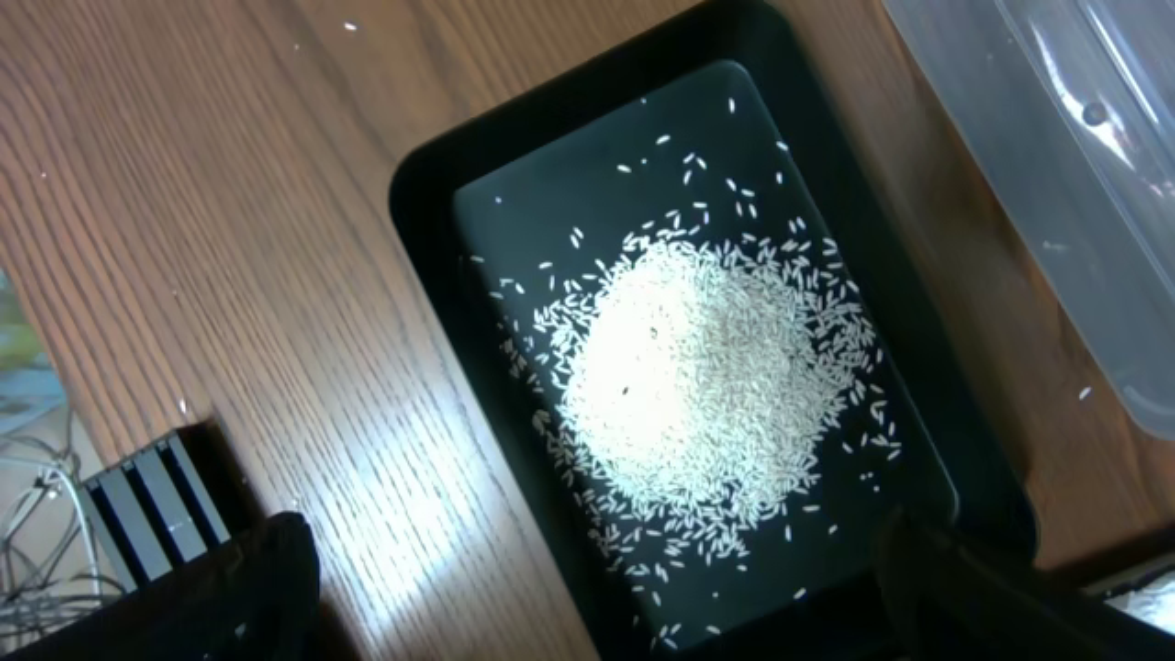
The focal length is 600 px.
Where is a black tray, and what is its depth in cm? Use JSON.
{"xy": [511, 180], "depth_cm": 28.7}
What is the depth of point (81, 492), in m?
0.28
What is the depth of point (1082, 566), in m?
0.28
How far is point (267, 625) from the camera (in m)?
0.09
